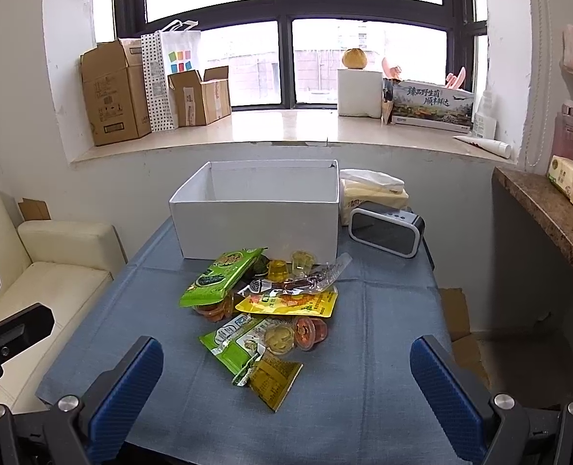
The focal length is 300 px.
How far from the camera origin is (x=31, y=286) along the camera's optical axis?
84.0 cm

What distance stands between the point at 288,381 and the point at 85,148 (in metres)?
1.109

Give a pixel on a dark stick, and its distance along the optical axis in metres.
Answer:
(304,279), 0.402 metres

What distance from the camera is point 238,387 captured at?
0.314 metres

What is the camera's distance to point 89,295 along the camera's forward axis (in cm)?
84.4

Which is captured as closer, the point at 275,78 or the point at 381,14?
the point at 381,14

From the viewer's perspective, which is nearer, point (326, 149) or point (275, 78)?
point (326, 149)

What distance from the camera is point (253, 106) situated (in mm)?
1214

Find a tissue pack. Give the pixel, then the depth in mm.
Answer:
(374,194), 563 mm

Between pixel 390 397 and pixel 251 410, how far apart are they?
160mm

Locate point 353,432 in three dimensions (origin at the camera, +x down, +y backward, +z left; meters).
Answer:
(0.210, -0.258, -0.072)

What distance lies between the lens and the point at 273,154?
2.442 ft

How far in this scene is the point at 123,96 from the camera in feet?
2.825

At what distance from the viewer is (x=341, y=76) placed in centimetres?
93.1

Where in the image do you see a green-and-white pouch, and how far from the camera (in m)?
[236,342], 0.353 m

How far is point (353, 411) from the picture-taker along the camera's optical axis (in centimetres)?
27.9

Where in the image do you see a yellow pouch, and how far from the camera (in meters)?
(290, 303), 0.372 meters

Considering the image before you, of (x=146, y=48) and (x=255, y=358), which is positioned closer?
(x=255, y=358)

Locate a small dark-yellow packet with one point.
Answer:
(275,378)

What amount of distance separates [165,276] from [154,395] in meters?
0.235

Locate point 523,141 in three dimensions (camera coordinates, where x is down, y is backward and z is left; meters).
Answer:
(-0.259, -0.587, -0.634)

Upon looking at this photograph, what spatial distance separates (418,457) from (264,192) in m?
0.576
